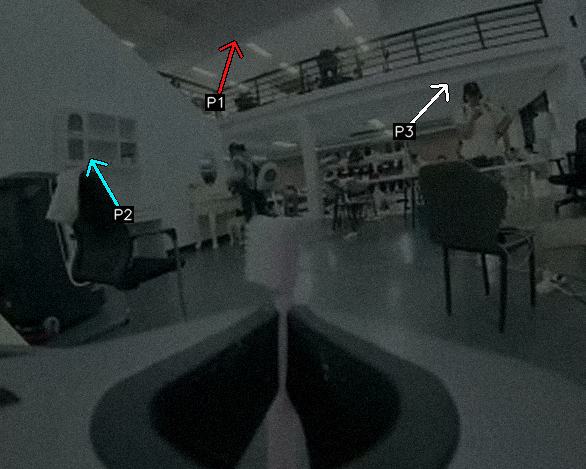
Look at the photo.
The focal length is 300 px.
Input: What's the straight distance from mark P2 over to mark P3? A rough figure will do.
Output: About 5.8 m.
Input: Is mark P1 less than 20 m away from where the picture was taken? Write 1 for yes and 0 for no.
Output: 1
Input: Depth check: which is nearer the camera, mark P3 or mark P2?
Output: Mark P2.
